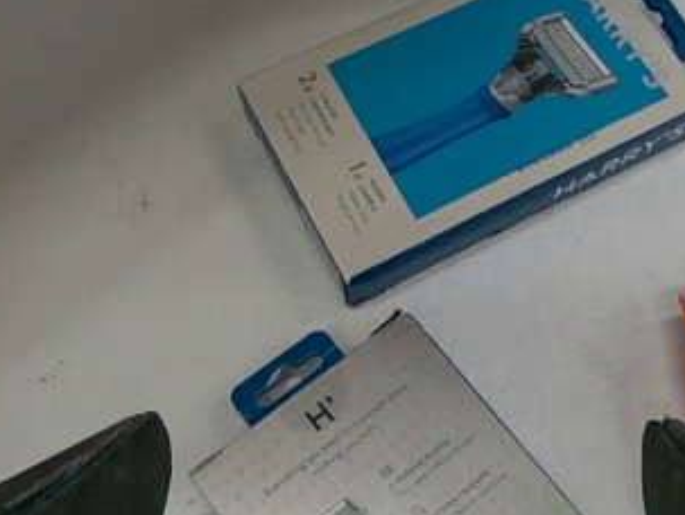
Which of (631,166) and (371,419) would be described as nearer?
(371,419)

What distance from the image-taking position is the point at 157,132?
45.5 centimetres

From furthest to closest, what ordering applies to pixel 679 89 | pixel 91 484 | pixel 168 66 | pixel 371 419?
pixel 168 66
pixel 679 89
pixel 371 419
pixel 91 484

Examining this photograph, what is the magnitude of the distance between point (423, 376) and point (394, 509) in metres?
0.055

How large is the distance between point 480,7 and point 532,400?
18.9cm

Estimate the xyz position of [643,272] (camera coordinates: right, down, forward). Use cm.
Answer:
(14.1, 0.7, 40.7)

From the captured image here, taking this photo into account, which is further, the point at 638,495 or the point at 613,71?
the point at 613,71

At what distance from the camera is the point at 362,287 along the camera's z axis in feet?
1.299

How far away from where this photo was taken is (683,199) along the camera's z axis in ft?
1.374

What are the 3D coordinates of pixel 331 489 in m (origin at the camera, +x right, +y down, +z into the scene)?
(-0.004, 0.091, 0.346)

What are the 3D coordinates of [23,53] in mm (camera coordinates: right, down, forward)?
(-160, -103, 478)

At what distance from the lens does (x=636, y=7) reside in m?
0.423

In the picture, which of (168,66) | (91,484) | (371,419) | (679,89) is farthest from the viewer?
(168,66)

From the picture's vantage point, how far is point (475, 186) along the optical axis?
394mm

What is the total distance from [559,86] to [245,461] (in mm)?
219

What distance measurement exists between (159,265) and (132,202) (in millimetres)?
36

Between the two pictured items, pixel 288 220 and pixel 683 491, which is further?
pixel 288 220

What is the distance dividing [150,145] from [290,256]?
9.2cm

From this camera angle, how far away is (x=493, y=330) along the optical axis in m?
0.402

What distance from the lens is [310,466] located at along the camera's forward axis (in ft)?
1.150

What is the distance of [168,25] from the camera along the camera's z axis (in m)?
0.478

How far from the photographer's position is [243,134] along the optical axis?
17.75 inches

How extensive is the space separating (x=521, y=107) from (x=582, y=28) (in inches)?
2.09
